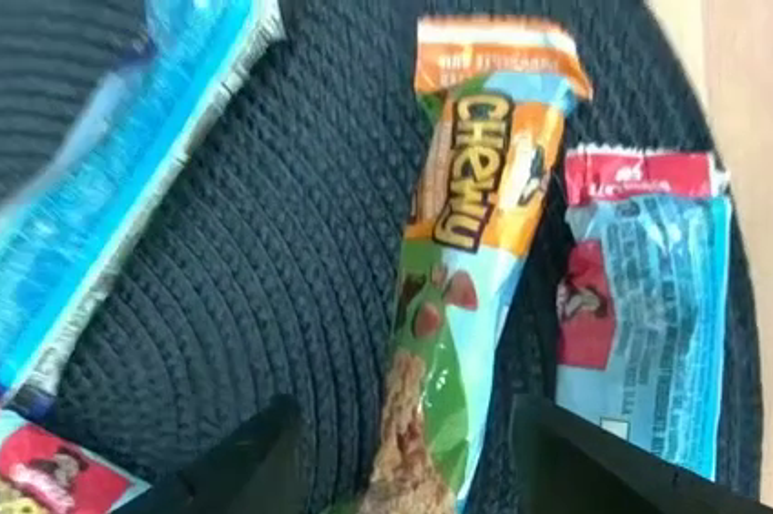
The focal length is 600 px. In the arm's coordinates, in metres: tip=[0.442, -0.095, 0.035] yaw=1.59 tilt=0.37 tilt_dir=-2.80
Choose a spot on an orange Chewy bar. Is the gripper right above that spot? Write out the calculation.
Orange Chewy bar: pixel (449, 347)
Going straight down, the gripper lands at: (422, 415)
Gap right in the picture: about 0.005 m
Gap up in the picture: about 0.014 m
Picture right, in the arm's axes = (cos(yaw), sin(yaw)) = (cos(1.59), sin(1.59)) = (-0.019, 1.000)
Picture up, in the arm's axes = (-sin(yaw), cos(yaw)) = (-1.000, -0.019)
Move = gap right * picture right + gap up * picture up = 0.005 * (-0.019, 1.000) + 0.014 * (-1.000, -0.019) = (-0.014, 0.005) m
Goal = tip + move = (0.442, -0.095) + (-0.014, 0.005) = (0.428, -0.090) m
Distance to move = sqrt((-0.014)^2 + 0.005^2) = 0.015 m
Lined up (within 0.02 m)? 0.015 < 0.02, so yes
